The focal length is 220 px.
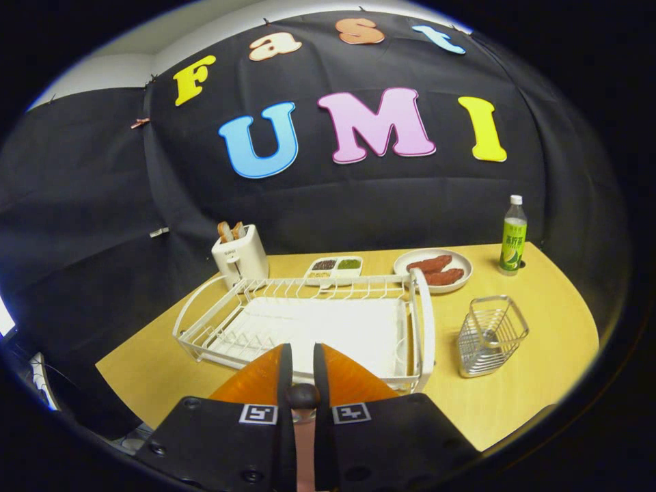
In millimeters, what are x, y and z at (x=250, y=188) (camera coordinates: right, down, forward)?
(-285, -248, 777)

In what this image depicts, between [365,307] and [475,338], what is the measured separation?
24.7 centimetres

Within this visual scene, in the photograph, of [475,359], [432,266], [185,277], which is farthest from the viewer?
[185,277]

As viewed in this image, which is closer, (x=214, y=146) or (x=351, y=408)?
(x=351, y=408)

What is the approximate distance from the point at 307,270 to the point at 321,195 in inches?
11.94

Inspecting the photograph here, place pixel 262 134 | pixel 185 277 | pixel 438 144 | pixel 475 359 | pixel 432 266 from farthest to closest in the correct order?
pixel 185 277 → pixel 262 134 → pixel 438 144 → pixel 432 266 → pixel 475 359

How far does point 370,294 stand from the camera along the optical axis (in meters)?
0.487

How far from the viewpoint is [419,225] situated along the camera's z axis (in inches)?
28.60

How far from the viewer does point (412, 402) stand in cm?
6.2

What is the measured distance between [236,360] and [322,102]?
836 mm

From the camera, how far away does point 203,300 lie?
582 millimetres

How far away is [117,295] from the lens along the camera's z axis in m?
0.575

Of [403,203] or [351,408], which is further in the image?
[403,203]

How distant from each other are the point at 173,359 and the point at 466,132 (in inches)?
43.76

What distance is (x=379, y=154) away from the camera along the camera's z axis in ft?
2.159

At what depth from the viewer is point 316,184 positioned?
0.734 meters

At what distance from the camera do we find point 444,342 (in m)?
0.307

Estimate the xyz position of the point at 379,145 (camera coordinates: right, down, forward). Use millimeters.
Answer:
(174, -373, 644)

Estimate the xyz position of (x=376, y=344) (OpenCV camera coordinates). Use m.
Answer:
(0.085, 0.187, 0.335)

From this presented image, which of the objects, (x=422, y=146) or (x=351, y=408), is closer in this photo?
(x=351, y=408)

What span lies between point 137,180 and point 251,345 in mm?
939

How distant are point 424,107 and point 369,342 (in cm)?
79.4

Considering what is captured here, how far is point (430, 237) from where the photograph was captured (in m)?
0.734
